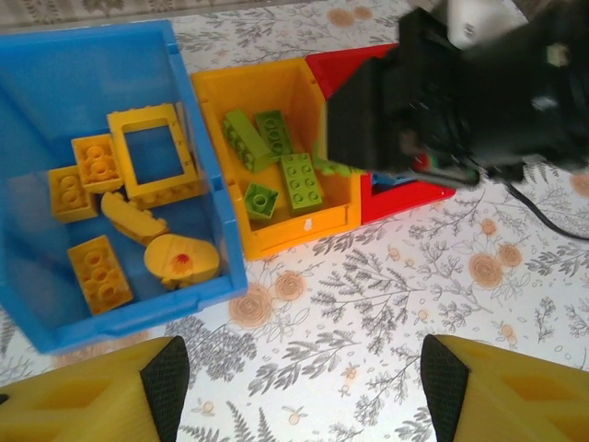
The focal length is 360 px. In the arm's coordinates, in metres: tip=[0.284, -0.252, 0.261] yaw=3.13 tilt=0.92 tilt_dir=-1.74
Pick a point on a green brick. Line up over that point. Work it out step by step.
Green brick: pixel (260, 198)
Spot straight below the gripper: (249, 384)
Error right in the image ≈ 0.003 m
Error up in the image ≈ 0.169 m
Image right, in the arm's axes = (cos(yaw), sin(yaw)) = (cos(3.13), sin(3.13)) = (-1.000, 0.012)
Image up, in the arm's axes = (-sin(yaw), cos(yaw)) = (-0.012, -1.000)
Move = error right · image right + error up · image up = 0.003 · (-1.000, 0.012) + 0.169 · (-0.012, -1.000) = (-0.005, -0.169) m
Goal = tip + move = (0.284, -0.252) + (-0.005, -0.169) = (0.279, -0.421) m
Distance to move = √((-0.005)² + (-0.169)²) = 0.169 m
Lined up to begin with (within 0.02 m)? 0.169 ≥ 0.02, so no
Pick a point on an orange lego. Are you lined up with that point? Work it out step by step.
Orange lego: pixel (95, 262)
Spot straight below the gripper: (249, 384)
Error right in the image ≈ -0.138 m
Error up in the image ≈ 0.095 m
Image right, in the arm's axes = (cos(yaw), sin(yaw)) = (cos(3.13), sin(3.13)) = (-1.000, 0.012)
Image up, in the arm's axes = (-sin(yaw), cos(yaw)) = (-0.012, -1.000)
Move = error right · image right + error up · image up = -0.138 · (-1.000, 0.012) + 0.095 · (-0.012, -1.000) = (0.137, -0.097) m
Goal = tip + move = (0.284, -0.252) + (0.137, -0.097) = (0.421, -0.349) m
Distance to move = √(0.137² + (-0.097)²) = 0.168 m
Lined up (within 0.02 m)? 0.168 ≥ 0.02, so no
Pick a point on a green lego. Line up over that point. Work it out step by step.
Green lego: pixel (244, 138)
Spot straight below the gripper: (249, 384)
Error right in the image ≈ -0.018 m
Error up in the image ≈ 0.230 m
Image right, in the arm's axes = (cos(yaw), sin(yaw)) = (cos(3.13), sin(3.13)) = (-1.000, 0.012)
Image up, in the arm's axes = (-sin(yaw), cos(yaw)) = (-0.012, -1.000)
Move = error right · image right + error up · image up = -0.018 · (-1.000, 0.012) + 0.230 · (-0.012, -1.000) = (0.015, -0.230) m
Goal = tip + move = (0.284, -0.252) + (0.015, -0.230) = (0.299, -0.482) m
Distance to move = √(0.015² + (-0.230)²) = 0.230 m
Lined up to begin with (within 0.02 m)? 0.230 ≥ 0.02, so no
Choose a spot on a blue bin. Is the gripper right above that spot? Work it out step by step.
Blue bin: pixel (64, 78)
Spot straight below the gripper: (249, 384)
Error right in the image ≈ -0.179 m
Error up in the image ≈ 0.245 m
Image right, in the arm's axes = (cos(yaw), sin(yaw)) = (cos(3.13), sin(3.13)) = (-1.000, 0.012)
Image up, in the arm's axes = (-sin(yaw), cos(yaw)) = (-0.012, -1.000)
Move = error right · image right + error up · image up = -0.179 · (-1.000, 0.012) + 0.245 · (-0.012, -1.000) = (0.176, -0.247) m
Goal = tip + move = (0.284, -0.252) + (0.176, -0.247) = (0.460, -0.499) m
Distance to move = √(0.176² + (-0.247)²) = 0.303 m
Lined up (within 0.02 m)? 0.303 ≥ 0.02, so no
